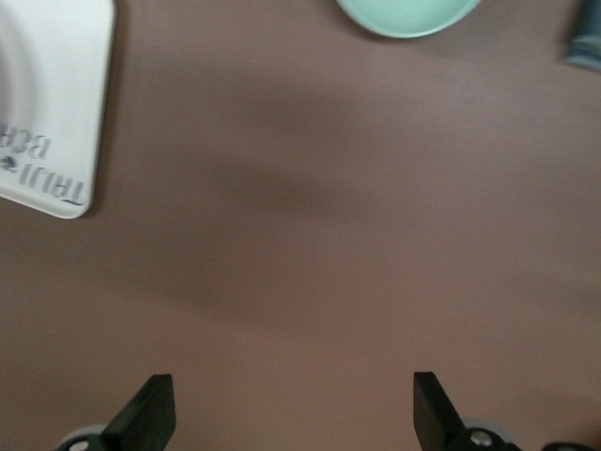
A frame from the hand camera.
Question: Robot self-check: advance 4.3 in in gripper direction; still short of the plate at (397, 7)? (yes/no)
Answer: yes

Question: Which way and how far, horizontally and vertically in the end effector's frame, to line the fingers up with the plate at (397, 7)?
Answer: right by 79 mm, up by 231 mm

